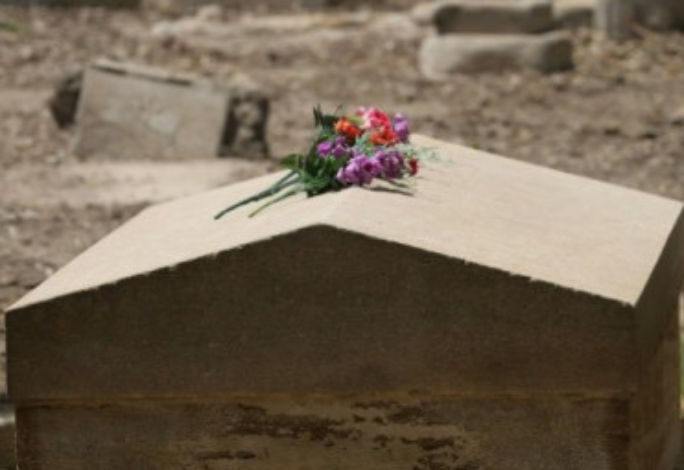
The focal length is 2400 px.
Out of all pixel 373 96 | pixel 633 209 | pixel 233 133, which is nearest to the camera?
pixel 633 209

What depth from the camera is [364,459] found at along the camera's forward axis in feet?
15.2

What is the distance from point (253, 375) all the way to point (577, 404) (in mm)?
616

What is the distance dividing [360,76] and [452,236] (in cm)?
1071

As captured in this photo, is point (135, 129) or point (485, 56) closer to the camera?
point (135, 129)

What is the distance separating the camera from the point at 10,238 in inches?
409

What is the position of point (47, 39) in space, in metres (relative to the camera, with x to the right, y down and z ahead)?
(-2.11, -1.40, 17.31)

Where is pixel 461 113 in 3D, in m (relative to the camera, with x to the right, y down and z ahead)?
(0.67, -0.68, 13.45)

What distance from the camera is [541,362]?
14.7 ft

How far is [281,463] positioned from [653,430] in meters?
0.83

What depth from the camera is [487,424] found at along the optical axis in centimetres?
456

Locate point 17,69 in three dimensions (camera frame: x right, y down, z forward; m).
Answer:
(-2.14, -1.09, 15.96)

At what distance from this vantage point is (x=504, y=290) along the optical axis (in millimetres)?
4456

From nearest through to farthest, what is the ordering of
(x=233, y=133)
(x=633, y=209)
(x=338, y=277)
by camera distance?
(x=338, y=277), (x=633, y=209), (x=233, y=133)

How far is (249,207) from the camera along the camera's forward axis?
5083 mm

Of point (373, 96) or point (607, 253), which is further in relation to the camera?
point (373, 96)

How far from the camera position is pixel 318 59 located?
16.1 meters

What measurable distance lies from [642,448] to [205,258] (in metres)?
0.96

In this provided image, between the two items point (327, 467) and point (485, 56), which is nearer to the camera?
point (327, 467)

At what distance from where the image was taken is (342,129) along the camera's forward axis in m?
5.09

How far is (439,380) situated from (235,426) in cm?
41

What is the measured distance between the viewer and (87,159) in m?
12.3

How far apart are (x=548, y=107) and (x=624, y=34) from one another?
290cm
